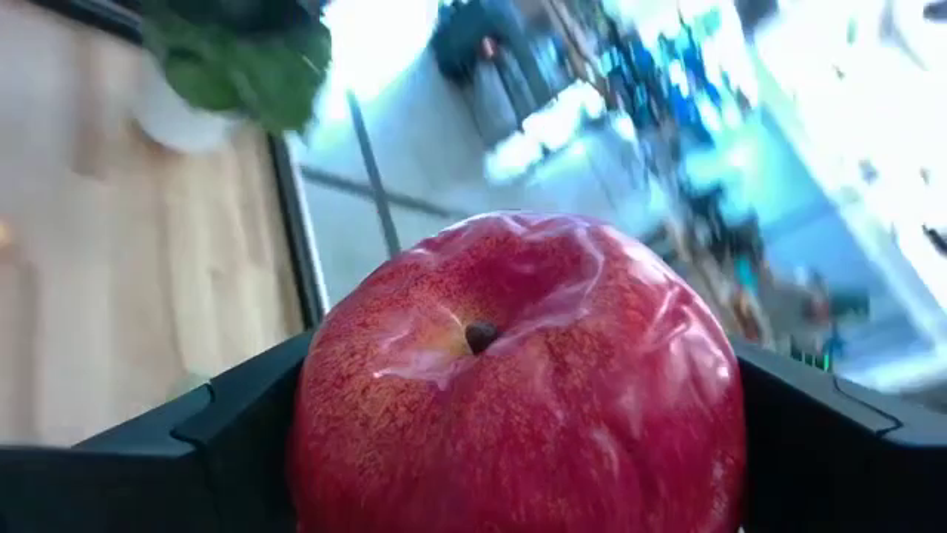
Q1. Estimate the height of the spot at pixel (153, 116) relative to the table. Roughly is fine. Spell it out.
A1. Thirty-four millimetres.

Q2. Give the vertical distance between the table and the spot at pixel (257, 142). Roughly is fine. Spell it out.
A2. Zero millimetres.

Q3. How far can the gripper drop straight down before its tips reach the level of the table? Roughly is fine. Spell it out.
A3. Three hundred eighty-seven millimetres.

